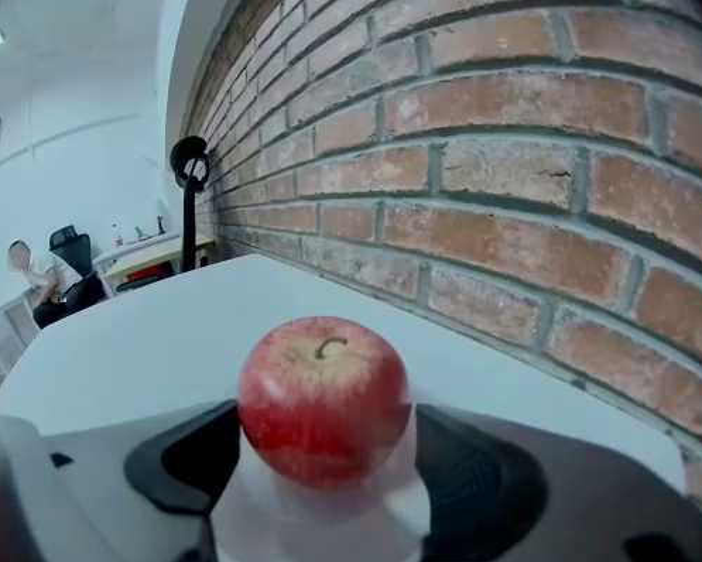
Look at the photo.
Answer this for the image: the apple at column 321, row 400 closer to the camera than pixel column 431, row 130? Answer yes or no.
Yes.
